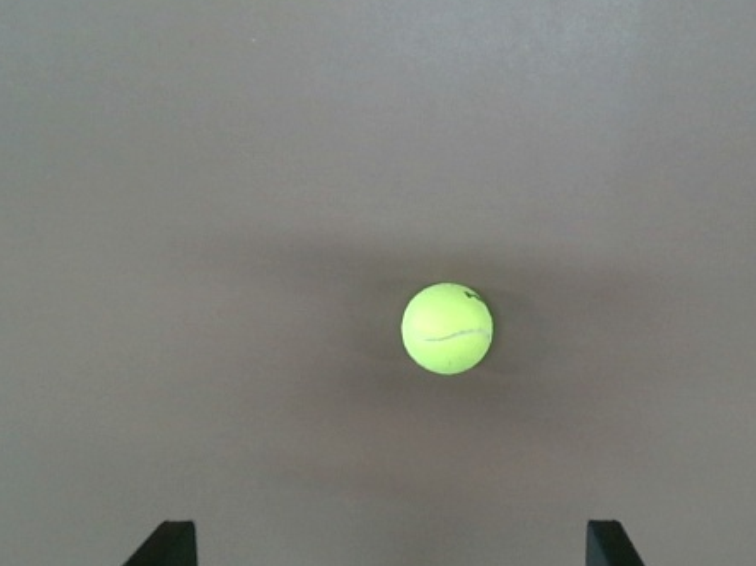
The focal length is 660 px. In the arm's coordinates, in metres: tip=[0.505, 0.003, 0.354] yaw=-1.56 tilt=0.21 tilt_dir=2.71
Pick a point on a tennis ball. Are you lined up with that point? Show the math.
Tennis ball: at (447, 331)
Spot straight below the gripper: (462, 237)
Gap right in the image ≈ -0.009 m
Gap up in the image ≈ -0.057 m
Image right, in the arm's axes = (cos(yaw), sin(yaw)) = (cos(-1.56), sin(-1.56)) = (0.011, -1.000)
Image up, in the arm's axes = (-sin(yaw), cos(yaw)) = (1.000, 0.011)
Move = gap right · image right + gap up · image up = -0.009 · (0.011, -1.000) + (-0.057) · (1.000, 0.011) = (-0.057, 0.008) m
Goal = tip + move = (0.505, 0.003) + (-0.057, 0.008) = (0.448, 0.011) m
Length of the move = √((-0.057)² + 0.008²) = 0.058 m
Lined up (within 0.02 m)? 0.058 ≥ 0.02, so no
